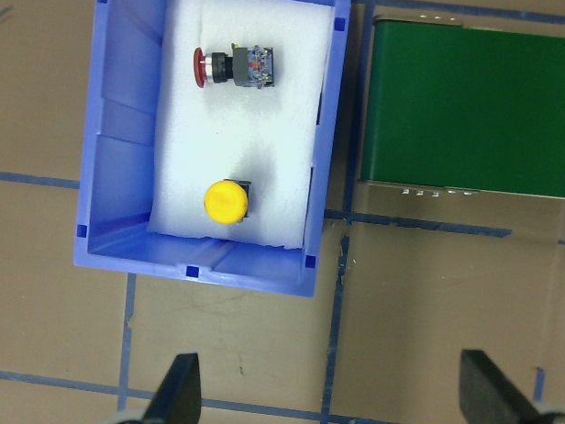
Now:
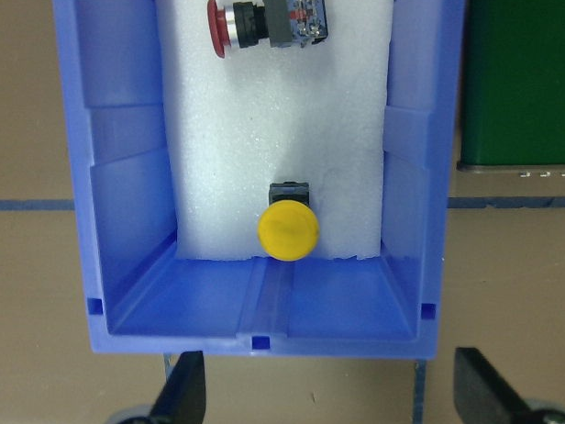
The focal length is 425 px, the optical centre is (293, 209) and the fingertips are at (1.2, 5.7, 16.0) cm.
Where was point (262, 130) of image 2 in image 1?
[224, 142]
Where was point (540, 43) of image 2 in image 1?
[413, 99]
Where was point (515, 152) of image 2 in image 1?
[396, 173]
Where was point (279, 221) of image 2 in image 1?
[219, 193]
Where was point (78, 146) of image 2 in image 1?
[91, 121]
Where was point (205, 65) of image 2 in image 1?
[189, 92]
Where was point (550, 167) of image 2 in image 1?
[419, 186]
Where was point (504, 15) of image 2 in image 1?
[390, 77]
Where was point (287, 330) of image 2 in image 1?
[213, 267]
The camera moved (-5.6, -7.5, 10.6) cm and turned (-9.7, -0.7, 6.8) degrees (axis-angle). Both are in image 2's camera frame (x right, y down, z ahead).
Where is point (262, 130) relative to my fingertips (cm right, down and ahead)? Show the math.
Same point in image 1: (224, 142)
Lens distortion: small
With the camera's turn undone = (224, 142) rotated by (9.7, 0.7, -6.8) degrees = (215, 75)
Disparity in y = 75 - 130 = -55 px
Pixels from centre = 75 - 209 = -134 px
Depth = (focal length * move down - pixels from centre * move ahead) / disparity = (425 * (-7.5) - (-134) * 10.6) / (-55) = (-3187.5 - (-1420.4)) / (-55) = -1767.1 / (-55) = 32.1 cm
Right of the camera = (x - centre x) * depth / focal length = (262 - 293) * 32.1 / 425 = -2.3 cm
Down from the camera = (y - centre y) * depth / focal length = (130 - 209) * 32.1 / 425 = -6.0 cm
From the fingertips = (right, down, depth) - fingertips = (-2.3, -6.0, 32.1) - (1.2, 5.7, 16.0) = (-3.5, -11.7, 16.1) cm
Between the fingers? no
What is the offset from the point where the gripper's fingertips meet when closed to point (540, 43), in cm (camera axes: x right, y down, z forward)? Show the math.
Same point in image 1: (413, 99)
Lens distortion: small
With the camera's turn undone = (413, 99) rotated by (9.7, 0.7, -6.8) degrees = (407, 2)
Disparity in x = 407 - 540 = -133 px
Pixels from centre = 407 - 293 = 114 px
Depth = (focal length * move right - pixels from centre * move ahead) / disparity = (425 * (-5.6) - 114 * 10.6) / (-133) = (-2380 - 1208.4) / (-133) = -3588.4 / (-133) = 27.0 cm
Right of the camera = (x - centre x) * depth / focal length = (540 - 293) * 27.0 / 425 = 15.7 cm
Down from the camera = (y - centre y) * depth / focal length = (43 - 209) * 27.0 / 425 = -10.5 cm
From the fingertips = (right, down, depth) - fingertips = (15.7, -10.5, 27.0) - (1.2, 5.7, 16.0) = (14.5, -16.2, 11.0) cm
Between the fingers? no
